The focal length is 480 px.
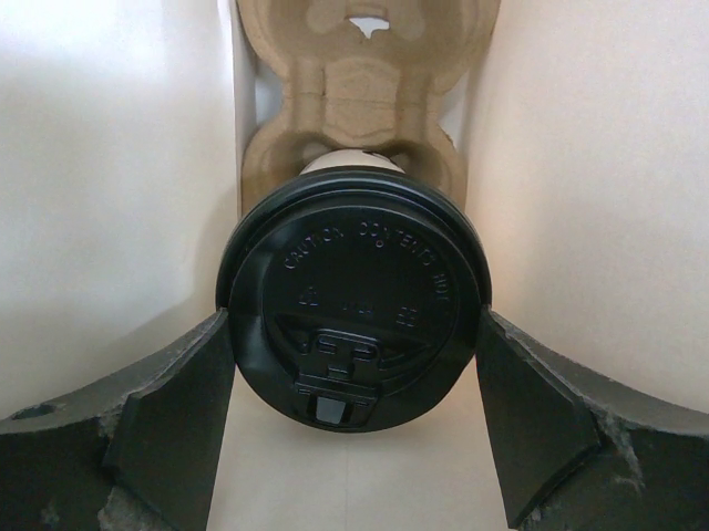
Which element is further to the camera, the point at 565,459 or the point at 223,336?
the point at 223,336

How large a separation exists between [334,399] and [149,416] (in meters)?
0.07

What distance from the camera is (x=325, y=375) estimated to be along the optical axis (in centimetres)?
14.5

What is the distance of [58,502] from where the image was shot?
0.06 meters

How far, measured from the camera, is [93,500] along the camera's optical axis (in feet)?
0.23

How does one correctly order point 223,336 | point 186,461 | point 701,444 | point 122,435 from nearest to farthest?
point 701,444 → point 122,435 → point 186,461 → point 223,336

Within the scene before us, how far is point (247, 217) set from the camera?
0.428ft

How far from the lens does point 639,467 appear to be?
6.1 centimetres

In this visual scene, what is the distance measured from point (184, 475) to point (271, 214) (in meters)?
0.07

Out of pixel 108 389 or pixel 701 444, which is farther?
pixel 108 389

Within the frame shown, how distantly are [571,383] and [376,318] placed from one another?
6.1 centimetres

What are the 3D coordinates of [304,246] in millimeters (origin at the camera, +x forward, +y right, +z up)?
(131, -14, 5)

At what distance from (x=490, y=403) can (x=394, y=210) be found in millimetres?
58

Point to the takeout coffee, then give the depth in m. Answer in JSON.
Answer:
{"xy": [352, 299], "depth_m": 0.137}

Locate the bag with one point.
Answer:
(61, 167)

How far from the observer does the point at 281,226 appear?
0.419 feet

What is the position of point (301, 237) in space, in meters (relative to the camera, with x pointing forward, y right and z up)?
(0.130, -0.014, 0.008)

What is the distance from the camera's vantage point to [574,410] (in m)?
0.08

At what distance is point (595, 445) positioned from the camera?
7.2cm
